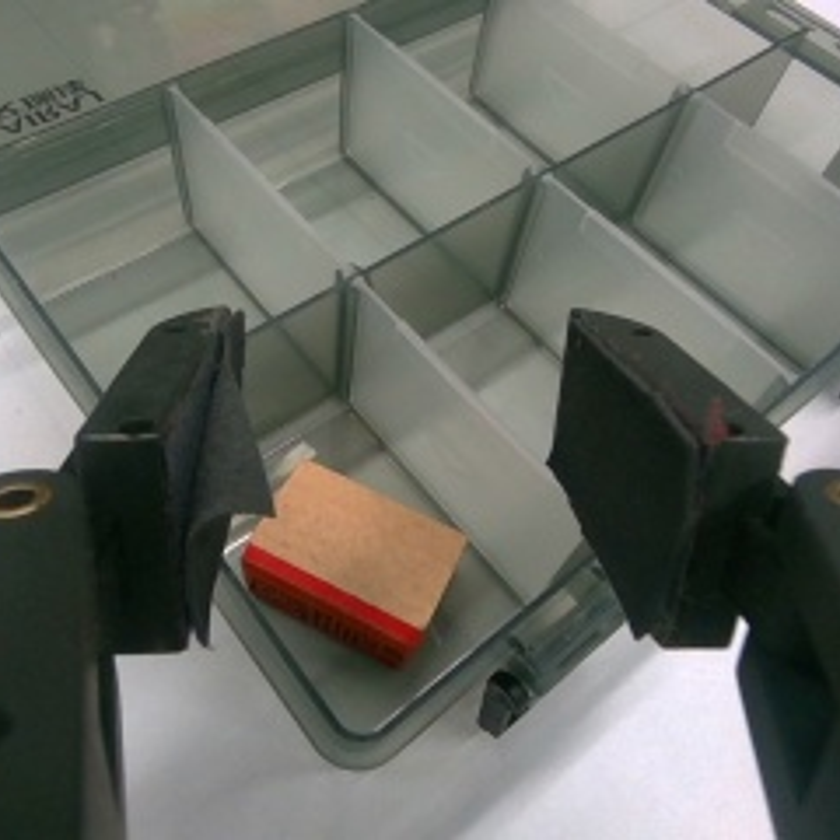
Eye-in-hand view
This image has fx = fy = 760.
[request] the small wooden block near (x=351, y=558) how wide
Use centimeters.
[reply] 3.4 centimeters
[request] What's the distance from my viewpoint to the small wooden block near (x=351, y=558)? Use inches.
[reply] 5.4 inches
